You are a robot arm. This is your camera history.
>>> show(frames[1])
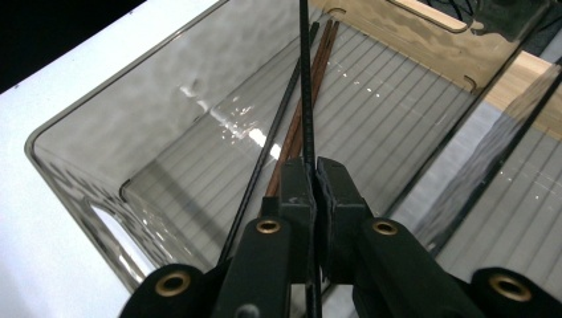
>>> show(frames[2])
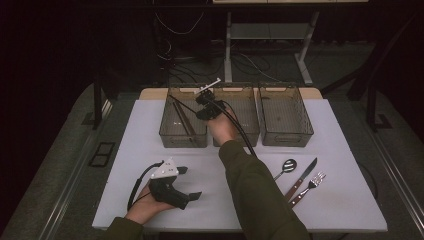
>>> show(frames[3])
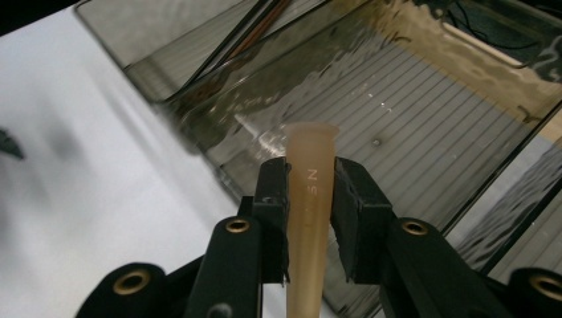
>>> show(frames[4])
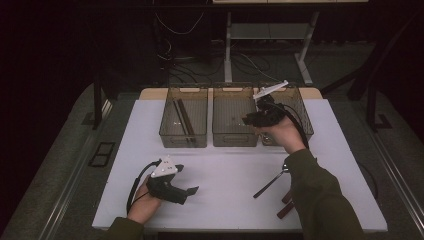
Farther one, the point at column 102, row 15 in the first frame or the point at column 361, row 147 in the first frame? point at column 102, row 15 in the first frame
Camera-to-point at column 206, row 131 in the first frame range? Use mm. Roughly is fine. 225
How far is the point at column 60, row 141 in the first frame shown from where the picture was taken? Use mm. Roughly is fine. 153
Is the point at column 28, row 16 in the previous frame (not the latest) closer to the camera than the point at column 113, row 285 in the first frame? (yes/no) no
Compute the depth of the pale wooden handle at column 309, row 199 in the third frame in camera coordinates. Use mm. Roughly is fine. 86
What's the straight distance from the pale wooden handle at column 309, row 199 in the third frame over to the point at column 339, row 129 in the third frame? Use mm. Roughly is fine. 187
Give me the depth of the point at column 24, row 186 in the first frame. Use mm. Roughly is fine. 217
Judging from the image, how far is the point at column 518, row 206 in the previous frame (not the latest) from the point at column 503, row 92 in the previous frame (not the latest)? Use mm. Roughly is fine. 142
